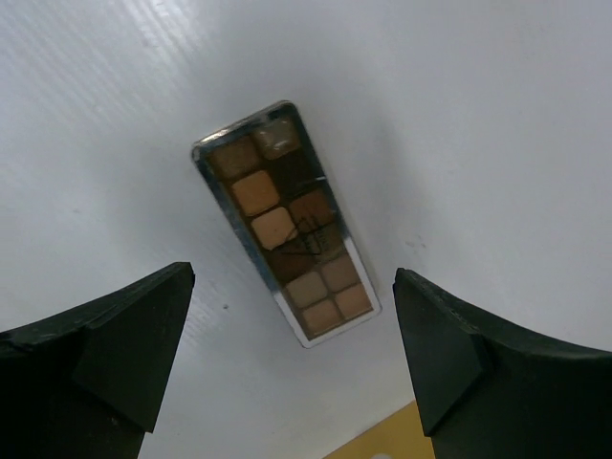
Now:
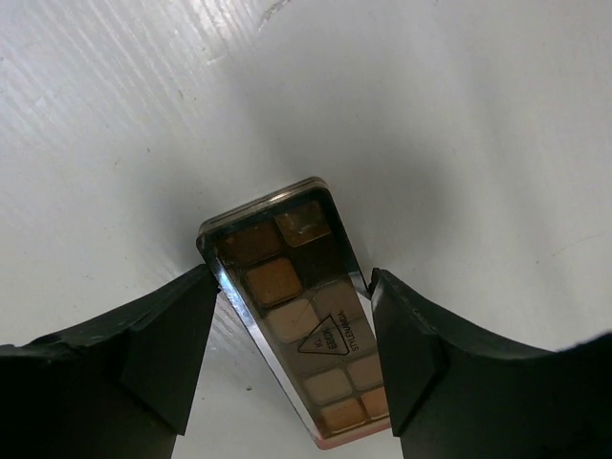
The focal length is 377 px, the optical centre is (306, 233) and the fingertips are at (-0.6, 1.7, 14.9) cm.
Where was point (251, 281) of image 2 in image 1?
[237, 192]
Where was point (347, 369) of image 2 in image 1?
[322, 271]
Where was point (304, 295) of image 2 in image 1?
[281, 204]
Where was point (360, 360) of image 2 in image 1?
[332, 263]
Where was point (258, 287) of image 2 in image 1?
[243, 198]
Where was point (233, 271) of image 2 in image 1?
[222, 182]
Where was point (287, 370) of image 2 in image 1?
[272, 276]
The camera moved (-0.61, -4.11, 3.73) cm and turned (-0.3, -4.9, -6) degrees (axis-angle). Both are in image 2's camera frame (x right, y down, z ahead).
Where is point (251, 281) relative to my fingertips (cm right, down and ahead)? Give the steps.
Same point in image 1: (237, 192)
Lens distortion: small
Corrected for the turn = (237, 192) rotated by (0.3, 4.9, 6) degrees = (274, 185)
Parallax in y = 185 − 281 = -96 px
Pixels from centre = 185 − 233 = -48 px
Depth = (focal length × move down − pixels from centre × move ahead) ÷ parallax = (377 × (-4.11) − (-48) × 3.73) ÷ (-96) = (-1549.47 − (-179.04)) ÷ (-96) = -1370.43 ÷ (-96) = 14.3 cm
Right of the camera = (x − centre x) × depth ÷ focal length = (251 − 306) × 14.3 ÷ 377 = -2.1 cm
Down from the camera = (y − centre y) × depth ÷ focal length = (281 − 233) × 14.3 ÷ 377 = 1.8 cm
Offset = (right, down, depth) − fingertips = (-2.1, 1.8, 14.3) − (-0.6, 1.7, 14.9) = (-1.5, 0.1, -0.6) cm
Between the fingers? yes
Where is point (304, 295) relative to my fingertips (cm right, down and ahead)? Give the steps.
Same point in image 1: (281, 204)
Lens distortion: small
Corrected for the turn = (281, 204) rotated by (0.3, 4.9, 6) degrees = (316, 201)
Parallax in y = 201 − 295 = -94 px
Pixels from centre = 201 − 233 = -32 px
Depth = (focal length × move down − pixels from centre × move ahead) ÷ parallax = (377 × (-4.11) − (-32) × 3.73) ÷ (-94) = (-1549.47 − (-119.36)) ÷ (-94) = -1430.11 ÷ (-94) = 15.2 cm
Right of the camera = (x − centre x) × depth ÷ focal length = (304 − 306) × 15.2 ÷ 377 = -0.1 cm
Down from the camera = (y − centre y) × depth ÷ focal length = (295 − 233) × 15.2 ÷ 377 = 2.5 cm
Offset = (right, down, depth) − fingertips = (-0.1, 2.5, 15.2) − (-0.6, 1.7, 14.9) = (0.5, 0.8, 0.3) cm
Between the fingers? yes
